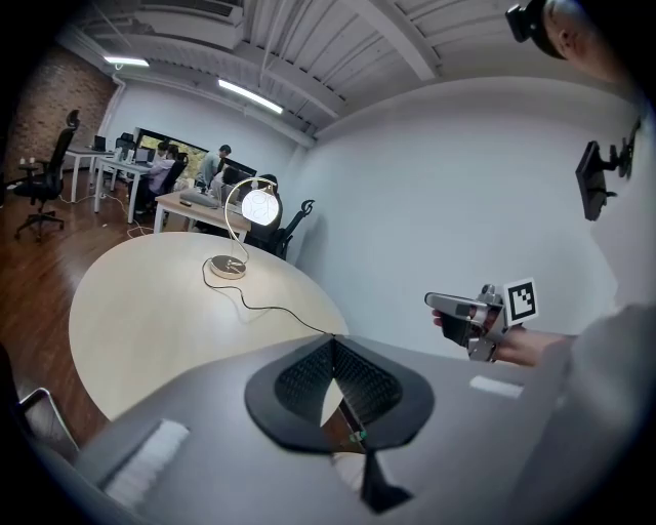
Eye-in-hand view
What's farther from the viewpoint: pixel (218, 214) or pixel (247, 201)?
Answer:
pixel (218, 214)
Pixel (395, 203): how much farther than pixel (303, 304)?
Answer:
358 mm
Between pixel (337, 242) and pixel (428, 204), which is nearer the lens?
Answer:
pixel (428, 204)
depth from camera for pixel (330, 191)
Answer:
1772 mm
Distance from pixel (337, 242) to pixel (330, 191)?
Answer:
763 mm
